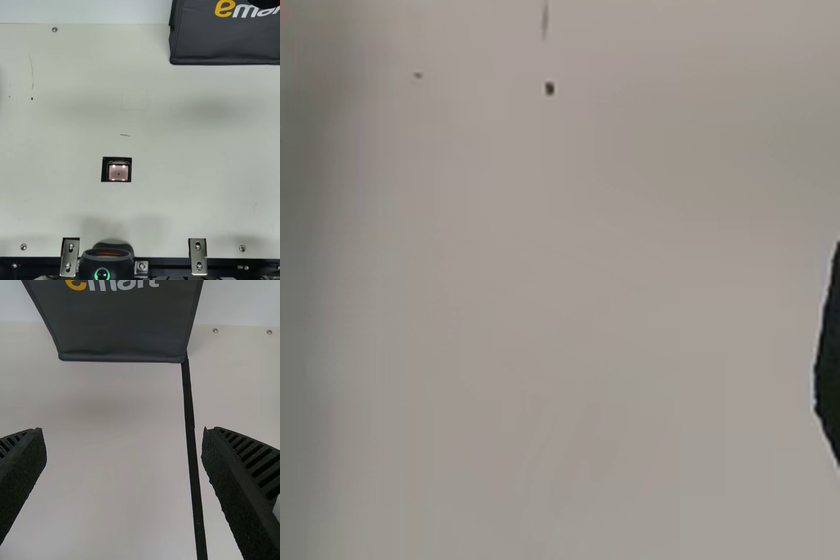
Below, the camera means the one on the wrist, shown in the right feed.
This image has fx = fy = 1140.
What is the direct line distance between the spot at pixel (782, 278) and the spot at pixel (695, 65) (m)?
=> I'd say 0.103 m.
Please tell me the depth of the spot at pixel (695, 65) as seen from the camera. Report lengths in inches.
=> I'd say 19.7 in.
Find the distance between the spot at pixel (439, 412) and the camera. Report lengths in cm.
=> The camera is 44.2 cm from the spot at pixel (439, 412).
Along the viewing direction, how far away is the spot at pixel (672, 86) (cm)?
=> Approximately 49.6 cm.
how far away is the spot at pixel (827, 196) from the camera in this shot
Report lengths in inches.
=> Looks like 19.0 in.
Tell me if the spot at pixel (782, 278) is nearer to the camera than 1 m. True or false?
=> True.
